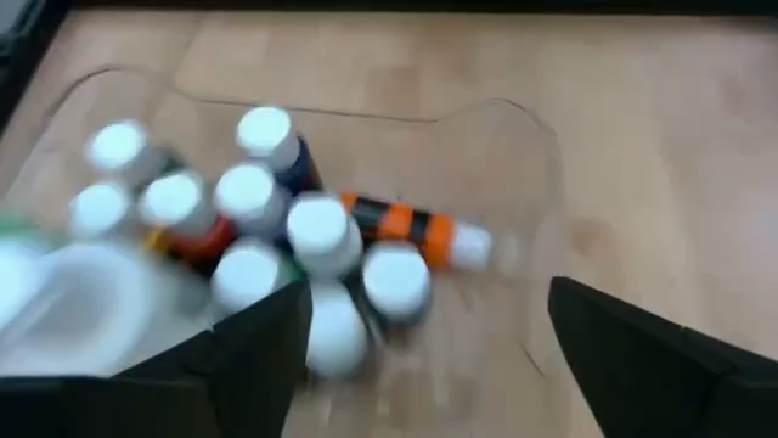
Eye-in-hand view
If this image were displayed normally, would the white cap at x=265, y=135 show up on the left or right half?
Left
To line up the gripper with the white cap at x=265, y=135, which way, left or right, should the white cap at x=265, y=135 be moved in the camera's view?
Right
